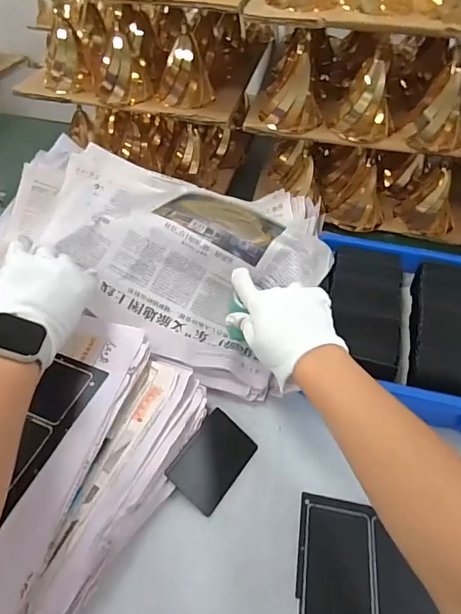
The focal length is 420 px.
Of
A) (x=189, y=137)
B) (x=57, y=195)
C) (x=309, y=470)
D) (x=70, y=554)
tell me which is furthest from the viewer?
(x=189, y=137)

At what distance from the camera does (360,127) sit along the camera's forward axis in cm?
58.7

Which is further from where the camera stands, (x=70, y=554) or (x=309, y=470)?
(x=309, y=470)

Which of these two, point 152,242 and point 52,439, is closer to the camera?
point 52,439

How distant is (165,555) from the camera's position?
0.373 m

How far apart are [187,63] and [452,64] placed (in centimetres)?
36.3

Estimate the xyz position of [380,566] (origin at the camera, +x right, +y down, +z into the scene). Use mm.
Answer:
(127, 219, 372)

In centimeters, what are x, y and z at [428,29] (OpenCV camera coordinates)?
(23.7, -33.4, 49.4)

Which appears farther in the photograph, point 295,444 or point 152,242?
point 152,242

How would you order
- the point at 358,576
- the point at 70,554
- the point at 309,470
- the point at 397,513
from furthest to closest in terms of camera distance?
1. the point at 309,470
2. the point at 358,576
3. the point at 70,554
4. the point at 397,513

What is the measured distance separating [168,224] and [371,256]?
0.281 meters

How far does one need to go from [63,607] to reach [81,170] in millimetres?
537

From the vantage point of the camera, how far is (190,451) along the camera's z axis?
41.8 cm

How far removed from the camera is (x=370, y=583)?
0.365 metres

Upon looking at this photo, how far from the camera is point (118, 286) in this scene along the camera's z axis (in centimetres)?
51.1

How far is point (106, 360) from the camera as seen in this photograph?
1.368 ft

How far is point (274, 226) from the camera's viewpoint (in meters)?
0.553

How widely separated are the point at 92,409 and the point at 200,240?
9.36 inches

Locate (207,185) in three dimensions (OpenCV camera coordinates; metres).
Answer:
(-0.041, -0.217, 0.738)

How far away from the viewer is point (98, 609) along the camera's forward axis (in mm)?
342

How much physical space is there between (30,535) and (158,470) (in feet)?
0.365

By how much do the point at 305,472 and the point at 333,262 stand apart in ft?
0.855

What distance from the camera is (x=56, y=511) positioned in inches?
13.09
